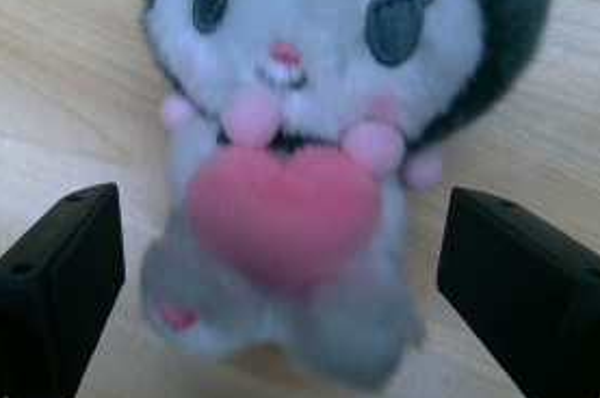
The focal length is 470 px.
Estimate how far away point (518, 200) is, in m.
0.12
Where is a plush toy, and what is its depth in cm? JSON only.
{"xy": [338, 46], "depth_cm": 7.9}
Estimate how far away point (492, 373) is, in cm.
12.6
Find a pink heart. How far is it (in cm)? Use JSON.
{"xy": [282, 215], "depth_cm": 7.9}
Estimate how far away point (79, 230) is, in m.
0.08
